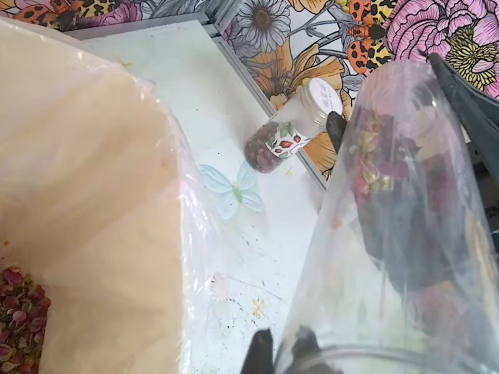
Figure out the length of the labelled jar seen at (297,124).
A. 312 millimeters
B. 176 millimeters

B. 176 millimeters

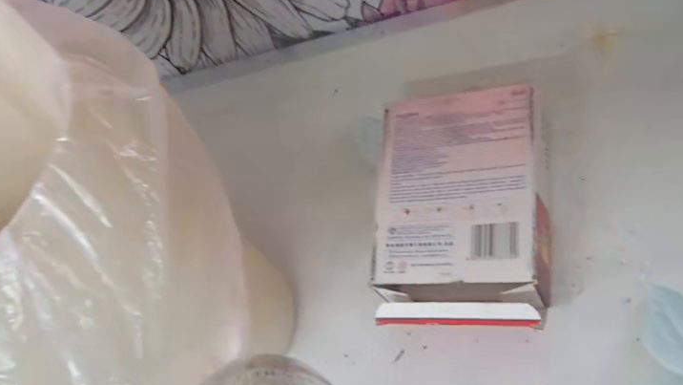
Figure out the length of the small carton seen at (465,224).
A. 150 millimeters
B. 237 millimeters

A. 150 millimeters

